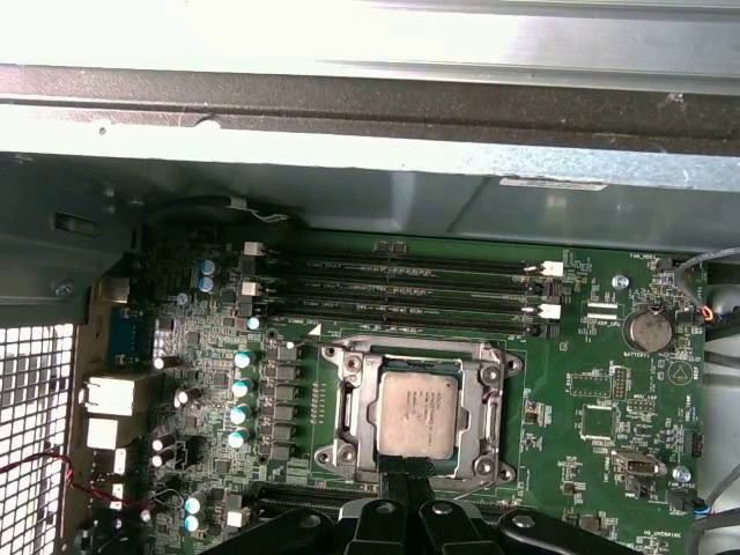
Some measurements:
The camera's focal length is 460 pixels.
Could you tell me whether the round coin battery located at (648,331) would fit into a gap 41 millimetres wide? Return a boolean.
true
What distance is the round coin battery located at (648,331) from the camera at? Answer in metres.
The z-distance from the camera to the round coin battery located at (648,331) is 0.226 metres.
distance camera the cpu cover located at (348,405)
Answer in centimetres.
The camera sees the cpu cover located at (348,405) at a depth of 23.5 centimetres.
